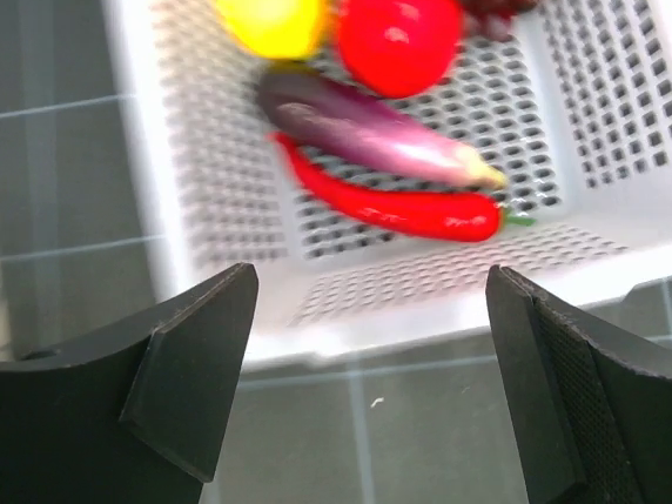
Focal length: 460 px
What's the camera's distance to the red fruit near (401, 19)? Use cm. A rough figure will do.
25 centimeters or so.
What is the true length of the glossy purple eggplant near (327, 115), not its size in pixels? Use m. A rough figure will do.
Somewhere around 0.15 meters.
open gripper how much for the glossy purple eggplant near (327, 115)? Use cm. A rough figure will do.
Something like 4 centimeters.
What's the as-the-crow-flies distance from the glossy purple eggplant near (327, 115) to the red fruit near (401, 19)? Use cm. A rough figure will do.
I get 7 centimeters.
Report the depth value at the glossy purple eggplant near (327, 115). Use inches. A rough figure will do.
Maybe 11 inches.
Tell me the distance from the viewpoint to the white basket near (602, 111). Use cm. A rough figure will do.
The camera is 27 centimeters from the white basket near (602, 111).
